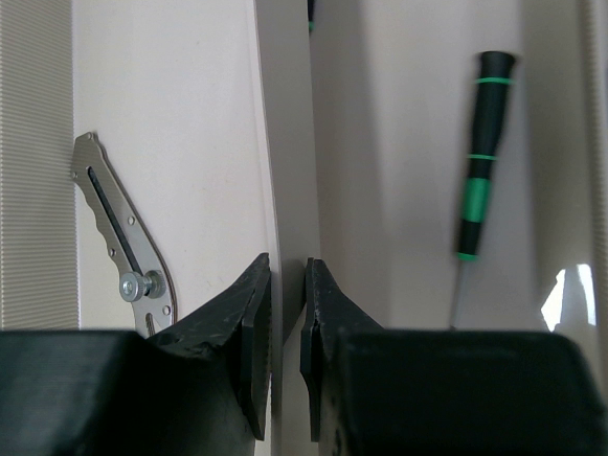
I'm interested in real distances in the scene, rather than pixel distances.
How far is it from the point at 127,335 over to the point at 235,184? It comes to 159 mm.
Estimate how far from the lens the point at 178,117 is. About 210 mm from the camera.
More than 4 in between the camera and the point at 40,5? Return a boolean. true
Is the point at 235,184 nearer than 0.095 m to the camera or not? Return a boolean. false
